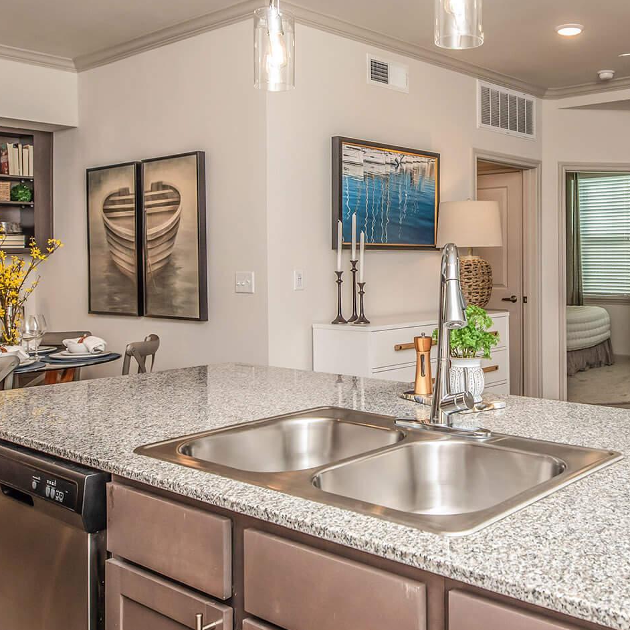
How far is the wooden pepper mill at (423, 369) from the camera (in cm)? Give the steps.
Endpoints: (423, 335), (423, 395)
Actual size ≈ 14.9 cm
Size in the image = 395 − 335 = 60 px
Focal length ≈ 790 px
Depth = focal length × actual size / size in the image = 790 × 14.9 / 60 = 196.2 cm
